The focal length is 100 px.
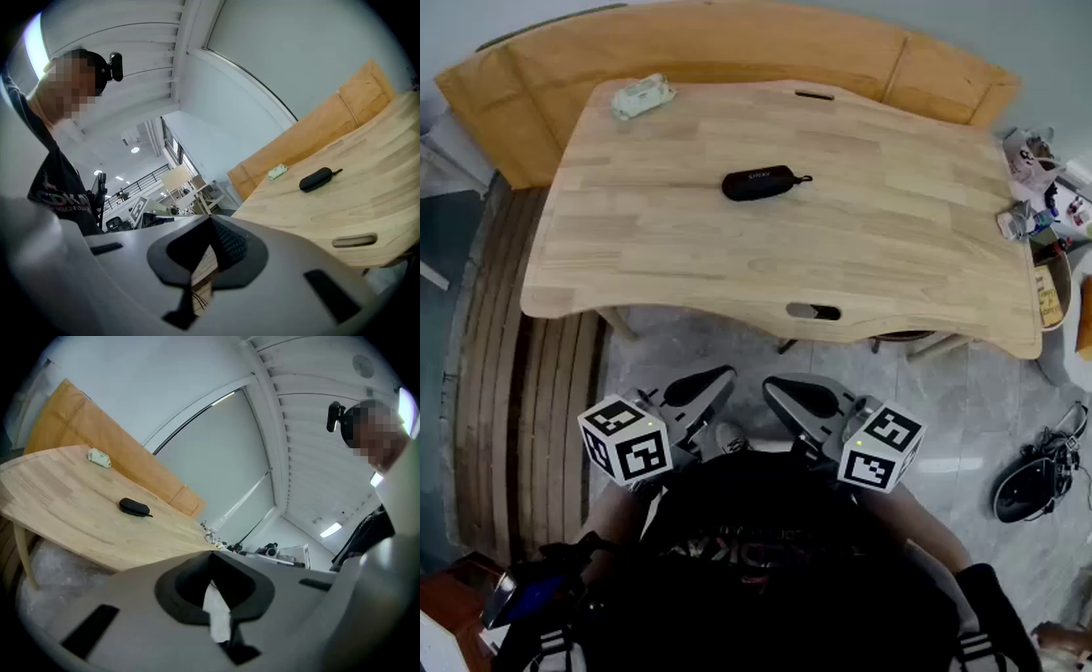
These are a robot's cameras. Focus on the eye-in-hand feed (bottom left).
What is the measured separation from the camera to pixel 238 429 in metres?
1.216

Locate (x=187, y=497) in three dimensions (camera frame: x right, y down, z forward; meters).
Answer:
(-0.259, -0.045, 1.081)

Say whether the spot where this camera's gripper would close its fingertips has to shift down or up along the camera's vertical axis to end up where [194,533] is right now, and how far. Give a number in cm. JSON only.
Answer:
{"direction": "down", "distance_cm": 23.1}

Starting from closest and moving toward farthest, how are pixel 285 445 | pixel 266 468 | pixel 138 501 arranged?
pixel 138 501 < pixel 285 445 < pixel 266 468

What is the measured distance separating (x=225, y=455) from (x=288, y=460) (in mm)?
1691

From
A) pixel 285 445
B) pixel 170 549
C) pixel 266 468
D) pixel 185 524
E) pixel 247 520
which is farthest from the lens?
pixel 247 520

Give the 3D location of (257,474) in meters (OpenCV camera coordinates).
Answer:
(0.999, -0.576, 1.954)

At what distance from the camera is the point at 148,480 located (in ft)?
2.518

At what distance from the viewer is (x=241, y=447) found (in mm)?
1397

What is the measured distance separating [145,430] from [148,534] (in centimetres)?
79.3

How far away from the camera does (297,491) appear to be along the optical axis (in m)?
2.278

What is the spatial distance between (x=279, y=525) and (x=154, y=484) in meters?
4.199

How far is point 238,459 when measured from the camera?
1.480m

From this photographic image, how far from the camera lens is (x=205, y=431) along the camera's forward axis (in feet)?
3.323

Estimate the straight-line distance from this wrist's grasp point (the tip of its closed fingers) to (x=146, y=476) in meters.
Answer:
0.882

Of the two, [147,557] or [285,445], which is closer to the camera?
[147,557]

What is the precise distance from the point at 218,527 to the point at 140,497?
1.704 m

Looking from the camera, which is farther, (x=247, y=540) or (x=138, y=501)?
(x=247, y=540)

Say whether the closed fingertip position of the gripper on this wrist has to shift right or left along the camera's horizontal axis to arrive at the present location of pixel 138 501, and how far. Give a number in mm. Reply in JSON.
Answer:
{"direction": "left", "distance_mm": 457}

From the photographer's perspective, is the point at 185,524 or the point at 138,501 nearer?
the point at 138,501

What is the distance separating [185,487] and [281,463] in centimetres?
204.4

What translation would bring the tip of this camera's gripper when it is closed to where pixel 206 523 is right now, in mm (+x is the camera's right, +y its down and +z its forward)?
(-86, 345, 1681)

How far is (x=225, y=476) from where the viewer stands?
149.7 centimetres

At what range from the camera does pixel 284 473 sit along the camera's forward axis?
203.2cm

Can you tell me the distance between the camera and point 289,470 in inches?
79.54

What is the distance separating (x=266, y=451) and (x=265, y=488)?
995 millimetres

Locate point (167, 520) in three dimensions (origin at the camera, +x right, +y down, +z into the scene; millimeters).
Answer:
(-304, 135, 662)
